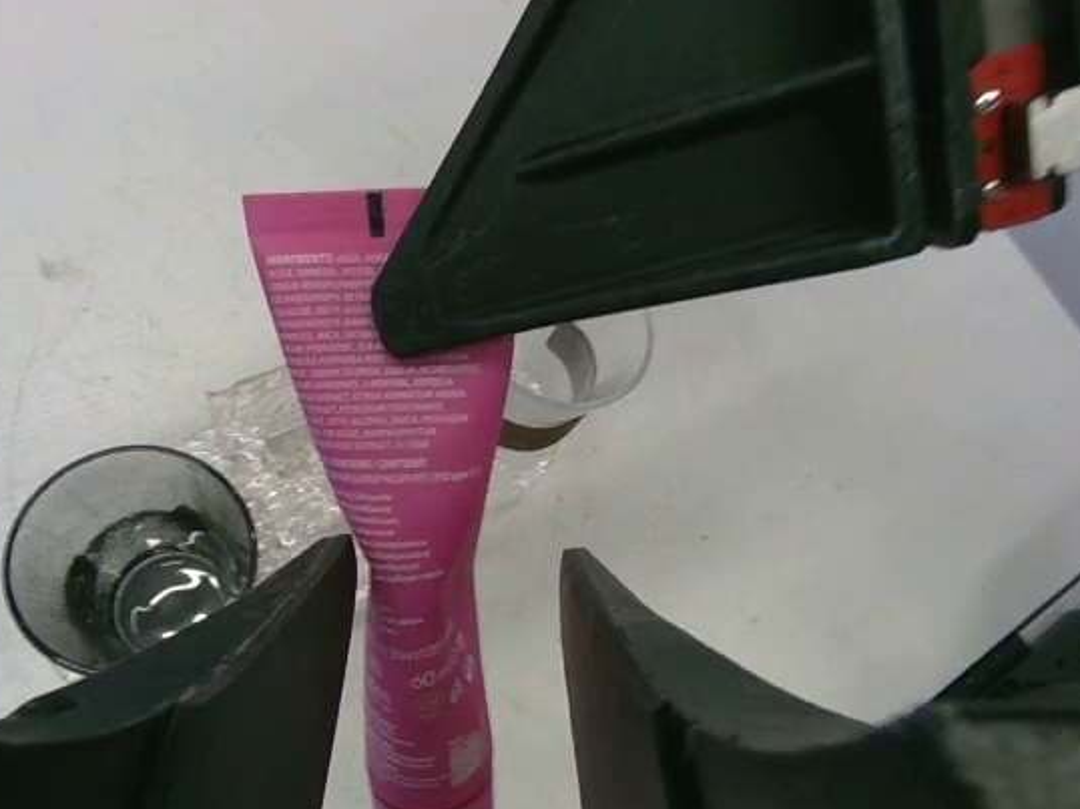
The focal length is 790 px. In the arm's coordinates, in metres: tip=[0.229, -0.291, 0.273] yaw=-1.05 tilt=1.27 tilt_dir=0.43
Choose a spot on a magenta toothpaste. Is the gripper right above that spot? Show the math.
Magenta toothpaste: pixel (406, 430)
Going straight down, the gripper lands at: (453, 561)
Error right in the picture ≈ -0.012 m
Error up in the picture ≈ 0.019 m
Picture right, in the arm's axes = (cos(yaw), sin(yaw)) = (cos(-1.05), sin(-1.05)) = (0.498, -0.867)
Picture up, in the arm's axes = (-sin(yaw), cos(yaw)) = (0.867, 0.498)
Move = error right × picture right + error up × picture up = -0.012 × (0.498, -0.867) + 0.019 × (0.867, 0.498) = (0.010, 0.020) m
Goal = tip + move = (0.229, -0.291) + (0.010, 0.020) = (0.239, -0.271) m
Distance to move = √(0.010² + 0.020²) = 0.022 m
Lined up (within 0.02 m)? 0.022 ≥ 0.02, so no
